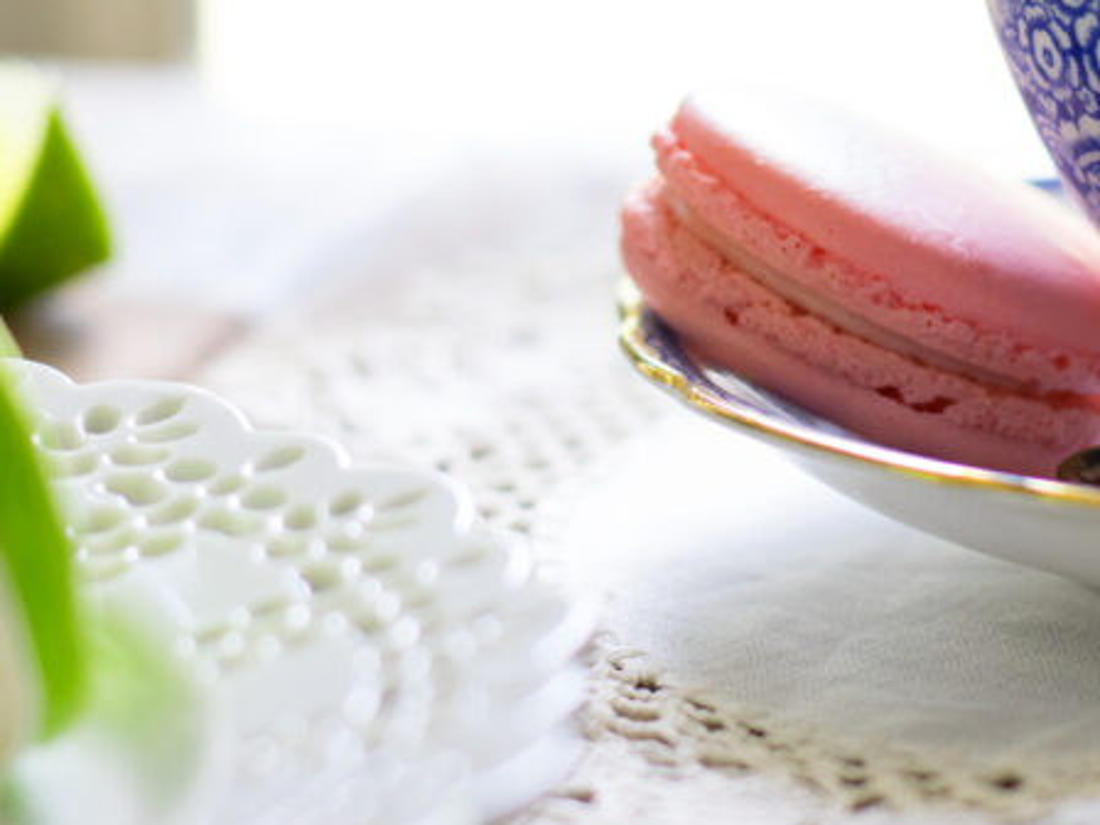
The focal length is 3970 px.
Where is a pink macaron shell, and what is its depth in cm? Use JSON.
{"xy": [845, 362], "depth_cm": 34.9}
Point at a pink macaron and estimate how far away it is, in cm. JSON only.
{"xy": [885, 281], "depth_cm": 34.6}
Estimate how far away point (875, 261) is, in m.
0.346
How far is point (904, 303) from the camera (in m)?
0.346
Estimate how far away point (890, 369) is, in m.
0.349
